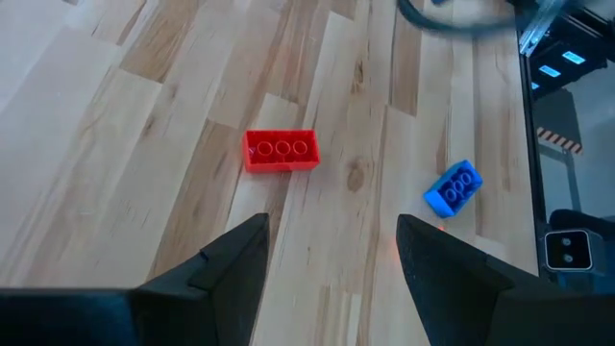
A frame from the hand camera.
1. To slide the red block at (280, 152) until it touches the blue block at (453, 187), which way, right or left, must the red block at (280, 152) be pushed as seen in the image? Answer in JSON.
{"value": "right"}
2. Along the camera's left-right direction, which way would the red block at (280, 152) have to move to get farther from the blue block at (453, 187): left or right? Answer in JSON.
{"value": "left"}
